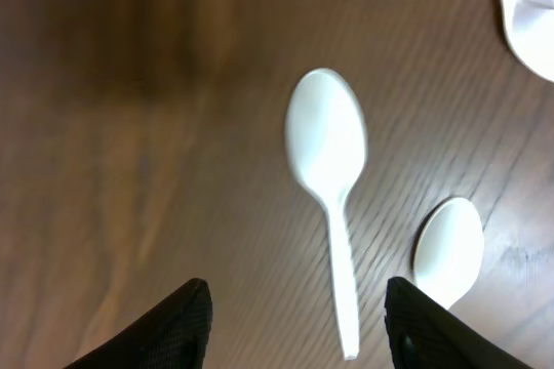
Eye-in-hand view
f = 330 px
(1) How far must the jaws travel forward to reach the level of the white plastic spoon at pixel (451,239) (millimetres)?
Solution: 80mm
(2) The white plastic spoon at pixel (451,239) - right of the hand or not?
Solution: yep
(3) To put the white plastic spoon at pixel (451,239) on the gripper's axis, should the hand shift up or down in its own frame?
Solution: down
